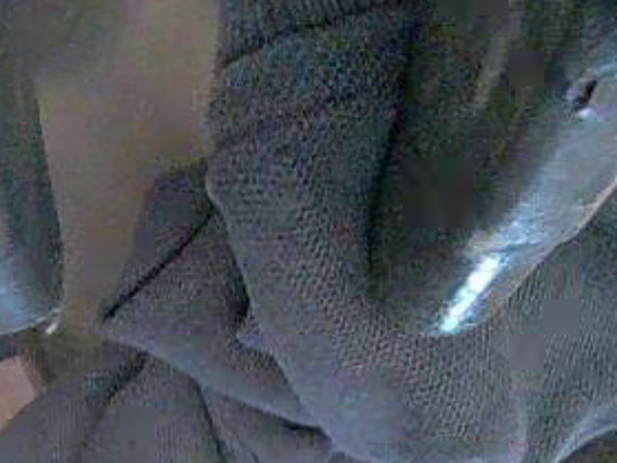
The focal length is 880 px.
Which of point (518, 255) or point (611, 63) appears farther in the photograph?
point (518, 255)

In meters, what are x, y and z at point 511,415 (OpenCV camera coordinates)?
(0.026, 0.024, 0.118)

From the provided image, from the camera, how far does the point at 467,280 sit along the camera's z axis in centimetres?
9.2

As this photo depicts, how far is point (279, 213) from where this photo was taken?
101 millimetres

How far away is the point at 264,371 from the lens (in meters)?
0.125

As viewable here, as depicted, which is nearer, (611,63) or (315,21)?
(611,63)

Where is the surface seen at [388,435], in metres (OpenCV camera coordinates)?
(0.010, 0.026, 0.113)

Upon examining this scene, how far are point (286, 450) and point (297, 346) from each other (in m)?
0.038

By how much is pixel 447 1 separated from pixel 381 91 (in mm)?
14

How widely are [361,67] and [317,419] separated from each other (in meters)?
0.047

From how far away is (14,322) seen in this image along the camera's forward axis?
0.111 meters

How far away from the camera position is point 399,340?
0.353 ft

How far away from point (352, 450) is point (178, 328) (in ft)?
0.102

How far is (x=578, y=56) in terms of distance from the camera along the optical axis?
67 millimetres

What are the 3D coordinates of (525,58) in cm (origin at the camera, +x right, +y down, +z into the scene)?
(1.6, -1.3, 7.1)

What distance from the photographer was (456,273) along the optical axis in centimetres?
9.2

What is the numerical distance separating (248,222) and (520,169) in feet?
0.122

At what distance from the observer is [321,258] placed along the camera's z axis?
103 millimetres

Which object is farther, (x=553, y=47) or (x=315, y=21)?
(x=315, y=21)

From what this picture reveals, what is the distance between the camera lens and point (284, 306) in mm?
107

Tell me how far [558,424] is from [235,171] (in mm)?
75
